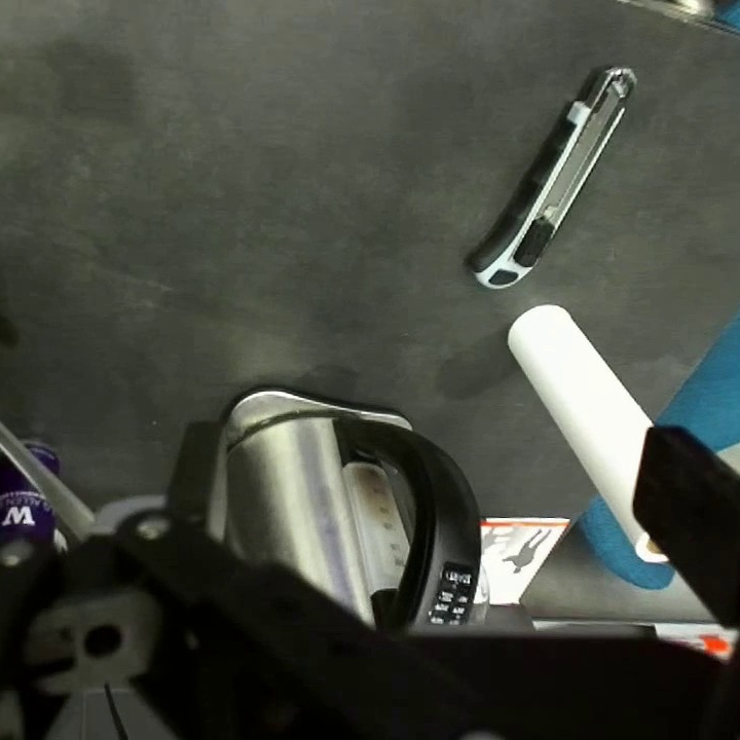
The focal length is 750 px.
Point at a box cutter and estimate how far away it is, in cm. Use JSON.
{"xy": [555, 180], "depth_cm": 50.4}
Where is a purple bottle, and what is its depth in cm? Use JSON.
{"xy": [22, 512], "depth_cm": 54.9}
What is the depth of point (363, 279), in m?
0.54
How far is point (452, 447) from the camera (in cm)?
67.5
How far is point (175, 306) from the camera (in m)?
0.53
